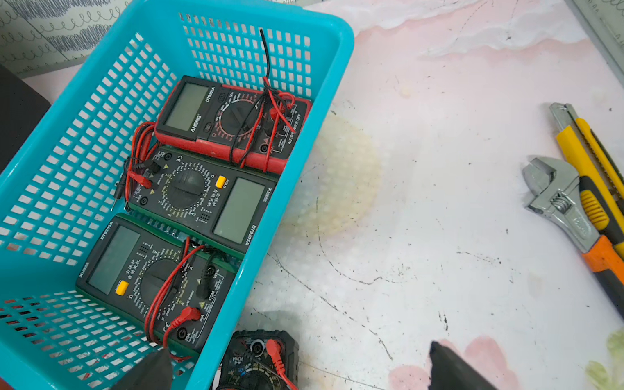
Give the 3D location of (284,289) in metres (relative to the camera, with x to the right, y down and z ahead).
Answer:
(-0.029, 0.091, 0.279)

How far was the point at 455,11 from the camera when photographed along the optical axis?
394mm

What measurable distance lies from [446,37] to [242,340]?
0.417 m

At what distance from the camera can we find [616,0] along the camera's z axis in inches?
15.83

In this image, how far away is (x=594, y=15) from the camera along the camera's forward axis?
38.6 centimetres

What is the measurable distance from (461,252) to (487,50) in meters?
0.247

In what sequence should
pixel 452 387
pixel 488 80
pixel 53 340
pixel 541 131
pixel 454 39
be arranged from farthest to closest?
pixel 454 39
pixel 488 80
pixel 541 131
pixel 53 340
pixel 452 387

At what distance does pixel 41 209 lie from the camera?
0.261 meters

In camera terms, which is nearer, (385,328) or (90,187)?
(385,328)

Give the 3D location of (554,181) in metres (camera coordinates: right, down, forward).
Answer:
(0.233, -0.011, 0.282)

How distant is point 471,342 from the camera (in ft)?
0.815

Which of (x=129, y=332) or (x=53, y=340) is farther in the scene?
(x=129, y=332)

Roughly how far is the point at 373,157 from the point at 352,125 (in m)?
0.047

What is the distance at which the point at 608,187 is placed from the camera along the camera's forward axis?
0.271m

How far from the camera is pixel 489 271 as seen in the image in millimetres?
269

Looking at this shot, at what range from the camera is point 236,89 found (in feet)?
1.099

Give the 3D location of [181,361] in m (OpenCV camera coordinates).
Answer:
(-0.122, 0.144, 0.242)

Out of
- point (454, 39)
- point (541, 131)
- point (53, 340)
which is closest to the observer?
point (53, 340)

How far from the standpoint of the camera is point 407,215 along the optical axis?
296mm

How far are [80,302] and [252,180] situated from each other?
0.213 m

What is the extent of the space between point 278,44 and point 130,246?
0.839 ft

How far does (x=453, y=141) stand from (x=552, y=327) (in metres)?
0.186

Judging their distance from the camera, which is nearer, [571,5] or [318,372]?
[318,372]
